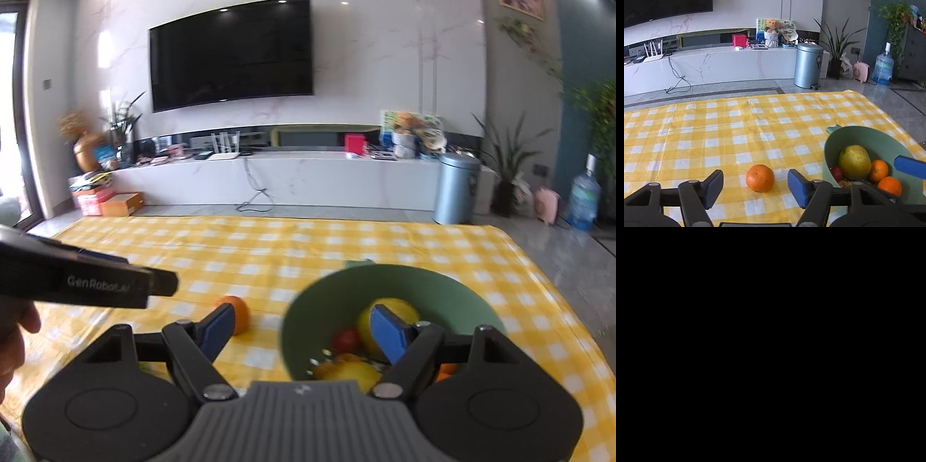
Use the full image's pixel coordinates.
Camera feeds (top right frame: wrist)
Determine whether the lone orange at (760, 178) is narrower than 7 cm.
yes
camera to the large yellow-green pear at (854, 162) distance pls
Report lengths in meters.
approximately 0.283 m
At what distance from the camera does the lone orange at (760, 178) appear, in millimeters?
approximately 281 mm
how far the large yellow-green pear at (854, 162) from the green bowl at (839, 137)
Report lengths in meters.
approximately 0.054 m
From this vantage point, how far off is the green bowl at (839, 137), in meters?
approximately 0.311 m
